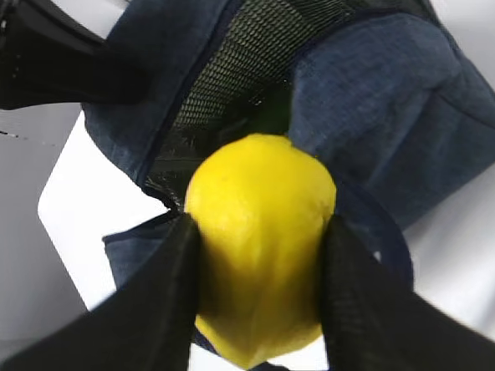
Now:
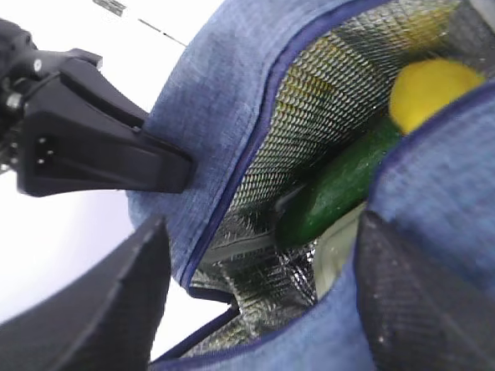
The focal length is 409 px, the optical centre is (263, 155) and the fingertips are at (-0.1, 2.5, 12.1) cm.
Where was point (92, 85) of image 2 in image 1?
[50, 8]
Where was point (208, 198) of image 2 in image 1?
[159, 110]
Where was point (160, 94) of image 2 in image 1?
[120, 20]
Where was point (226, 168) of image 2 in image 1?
[175, 84]
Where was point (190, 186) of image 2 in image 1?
[143, 99]
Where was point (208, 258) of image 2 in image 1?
[156, 167]
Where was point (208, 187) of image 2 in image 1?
[160, 100]
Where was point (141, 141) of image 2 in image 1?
[101, 57]
